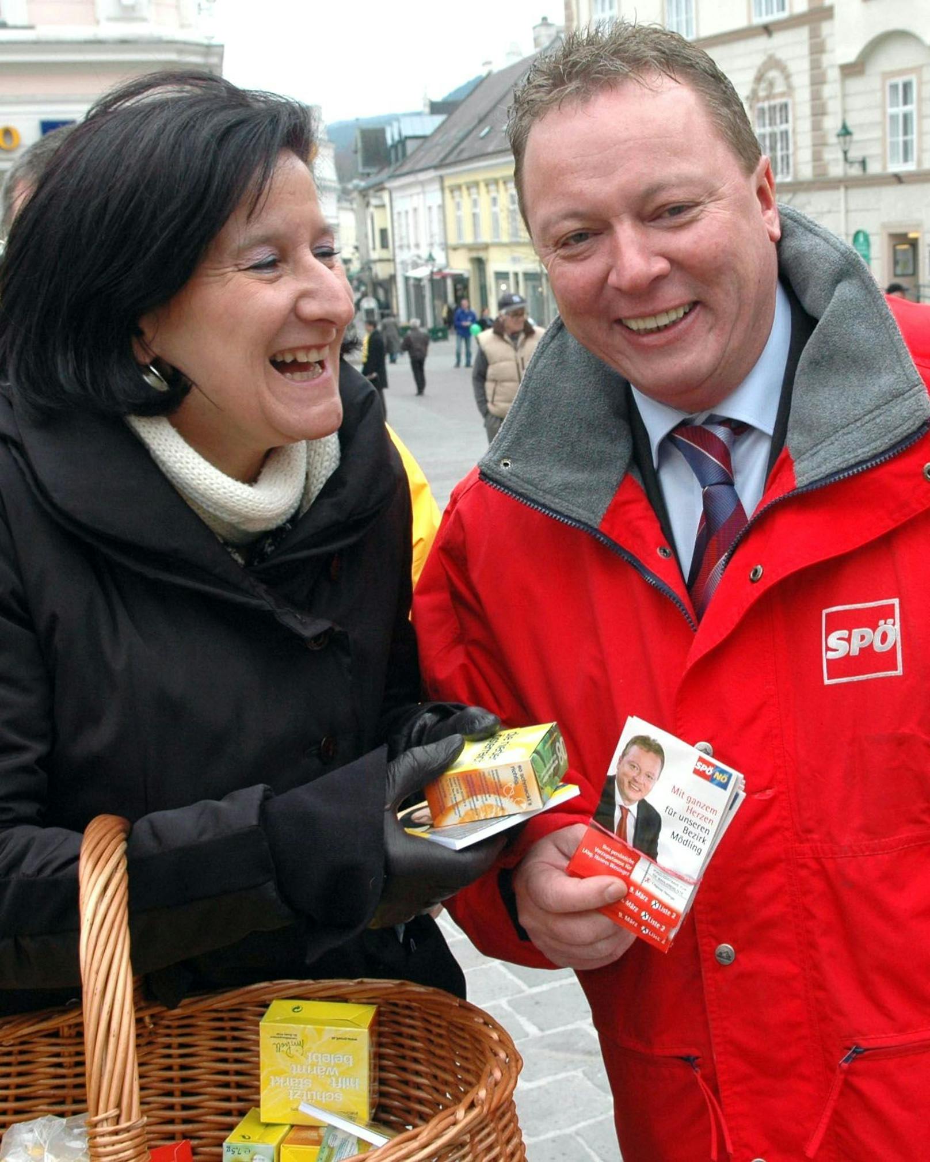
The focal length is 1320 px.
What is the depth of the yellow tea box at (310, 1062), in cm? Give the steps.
Opposite edges: (309, 1000), (309, 1124)
Physical span ≈ 17.6 cm
Span in the image = 1124 − 1000 = 124 px
Distance = focal length × physical span ÷ span in the image = 1320 × 17.6 ÷ 124 = 187.4 cm
